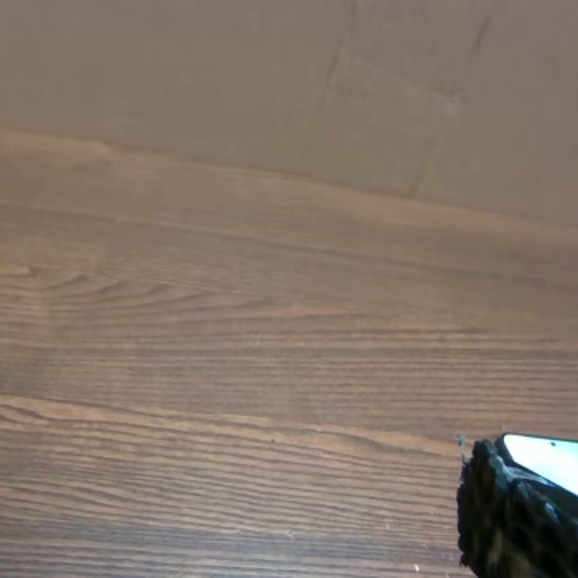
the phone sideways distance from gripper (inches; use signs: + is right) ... 8.7
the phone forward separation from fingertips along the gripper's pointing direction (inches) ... 6.7
